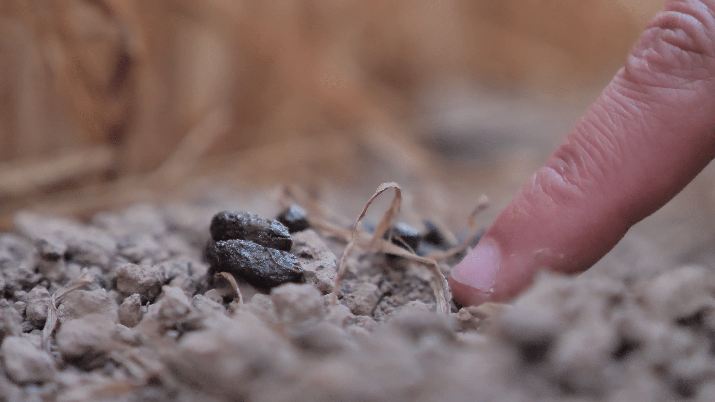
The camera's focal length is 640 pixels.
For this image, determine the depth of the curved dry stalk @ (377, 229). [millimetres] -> About 102 millimetres.
